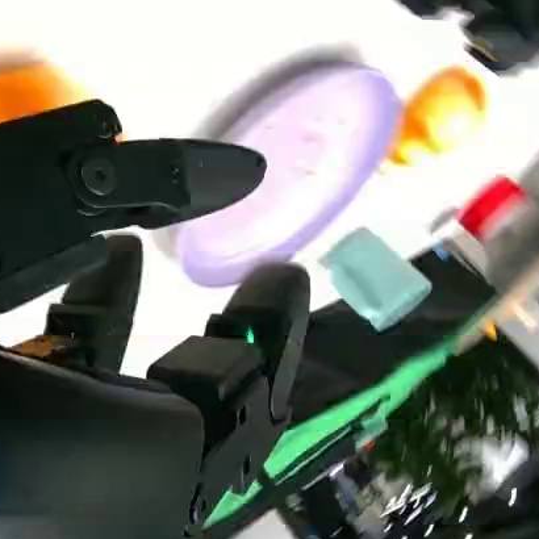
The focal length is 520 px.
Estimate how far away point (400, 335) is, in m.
1.052
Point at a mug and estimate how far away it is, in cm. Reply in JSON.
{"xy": [370, 280], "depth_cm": 56.3}
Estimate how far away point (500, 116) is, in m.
0.590
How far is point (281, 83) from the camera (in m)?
0.322
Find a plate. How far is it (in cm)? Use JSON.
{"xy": [304, 162], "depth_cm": 40.4}
